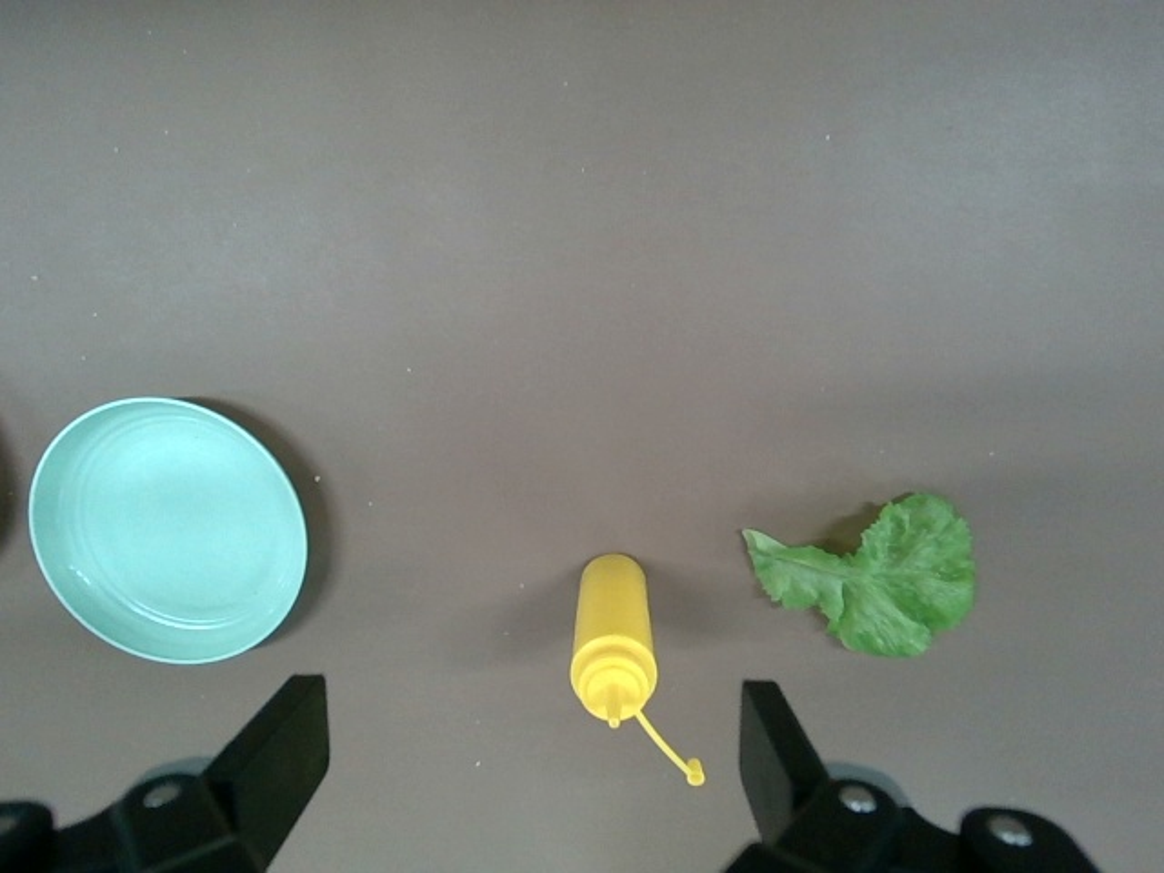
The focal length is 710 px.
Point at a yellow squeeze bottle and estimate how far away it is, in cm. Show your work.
Pixel: (612, 668)
Opposite edges: (578, 692), (656, 669)
Apparent size = sqrt((656 - 578)^2 + (692 - 669)^2) = 81 px
Physical size ≈ 4.4 cm
Distance from the camera = focal length * physical size / apparent size = 710 * 4.4 / 81 = 38.6 cm
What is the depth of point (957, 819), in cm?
54.8
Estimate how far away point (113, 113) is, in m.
0.46
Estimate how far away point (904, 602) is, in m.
0.50
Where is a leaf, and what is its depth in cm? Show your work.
Pixel: (903, 590)
Opposite edges: (781, 603), (971, 562)
Apparent size = sqrt((971 - 781)^2 + (603 - 562)^2) = 194 px
Physical size ≈ 13.8 cm
Distance from the camera = focal length * physical size / apparent size = 710 * 13.8 / 194 = 50.5 cm
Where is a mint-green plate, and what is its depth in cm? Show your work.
Pixel: (168, 526)
Opposite edges: (31, 531), (304, 531)
Apparent size = 304 - 31 = 273 px
Physical size ≈ 19.8 cm
Distance from the camera = focal length * physical size / apparent size = 710 * 19.8 / 273 = 51.5 cm
